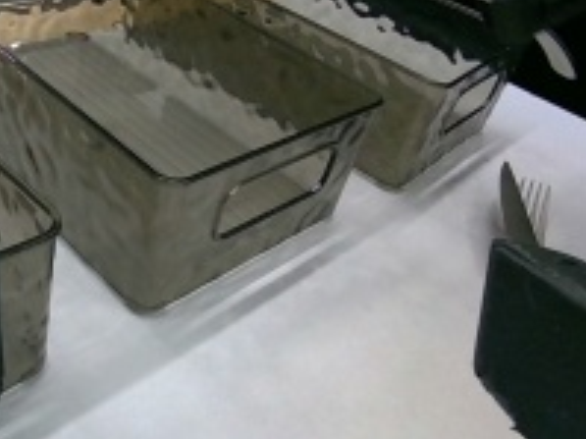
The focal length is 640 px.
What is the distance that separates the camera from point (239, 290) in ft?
1.027

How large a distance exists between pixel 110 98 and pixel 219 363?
22.2cm

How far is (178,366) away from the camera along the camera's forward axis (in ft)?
0.873

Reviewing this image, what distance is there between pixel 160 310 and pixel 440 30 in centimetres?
34.4

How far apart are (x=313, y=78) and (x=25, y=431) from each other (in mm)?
237

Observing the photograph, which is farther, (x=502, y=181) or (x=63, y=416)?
(x=502, y=181)

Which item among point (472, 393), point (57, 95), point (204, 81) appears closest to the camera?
point (57, 95)

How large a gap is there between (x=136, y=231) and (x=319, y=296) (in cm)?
10.8

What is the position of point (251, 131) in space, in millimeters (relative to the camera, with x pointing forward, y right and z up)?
(406, -27, 56)

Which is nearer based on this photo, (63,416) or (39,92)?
(63,416)

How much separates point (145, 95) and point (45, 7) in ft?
0.342

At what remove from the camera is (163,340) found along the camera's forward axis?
0.275 m

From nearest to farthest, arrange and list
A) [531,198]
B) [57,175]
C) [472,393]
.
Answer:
[57,175] < [472,393] < [531,198]

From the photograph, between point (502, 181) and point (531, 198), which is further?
point (531, 198)

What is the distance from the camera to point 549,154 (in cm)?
52.9

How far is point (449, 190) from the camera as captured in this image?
0.445 meters

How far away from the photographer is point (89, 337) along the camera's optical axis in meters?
0.264

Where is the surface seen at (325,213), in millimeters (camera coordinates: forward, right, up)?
(371, 17, 3)

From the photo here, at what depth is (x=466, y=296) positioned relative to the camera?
1.180 feet

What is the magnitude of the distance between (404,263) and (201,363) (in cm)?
14.4

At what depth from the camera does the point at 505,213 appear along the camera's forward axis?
0.411 meters

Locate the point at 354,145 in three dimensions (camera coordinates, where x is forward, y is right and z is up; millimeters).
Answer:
(344, 31, 38)

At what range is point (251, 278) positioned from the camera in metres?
0.321
